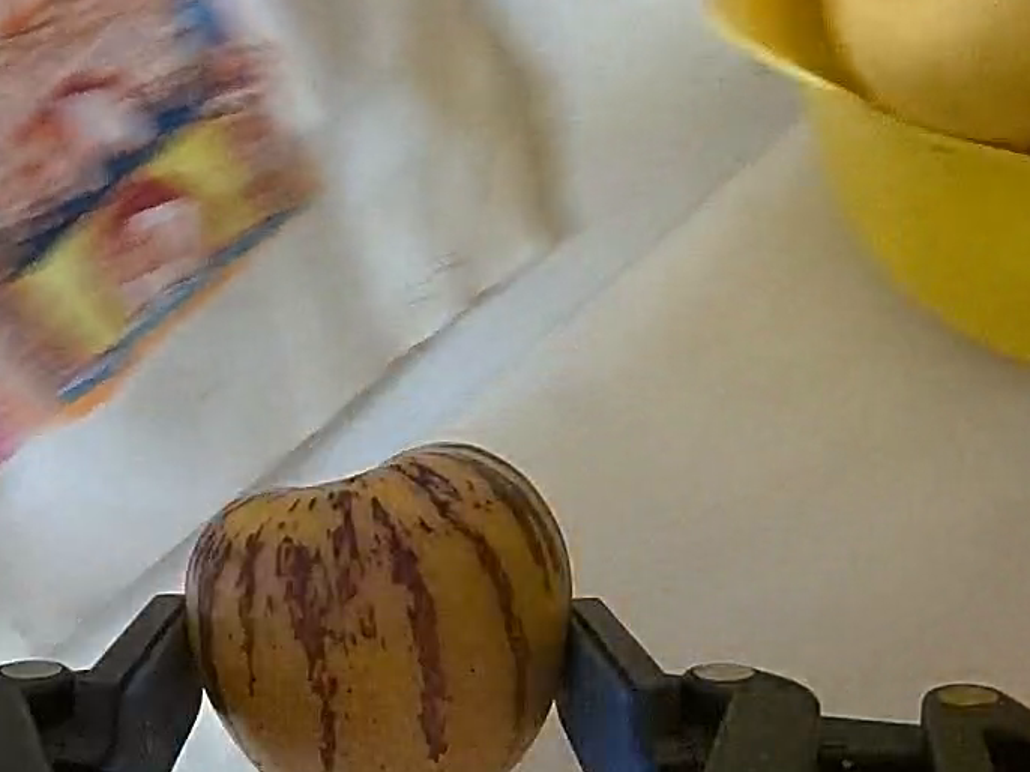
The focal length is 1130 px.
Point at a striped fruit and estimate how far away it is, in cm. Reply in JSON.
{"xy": [379, 625], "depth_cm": 11.4}
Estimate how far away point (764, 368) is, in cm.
28.0
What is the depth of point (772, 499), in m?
0.253
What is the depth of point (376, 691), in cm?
11.4
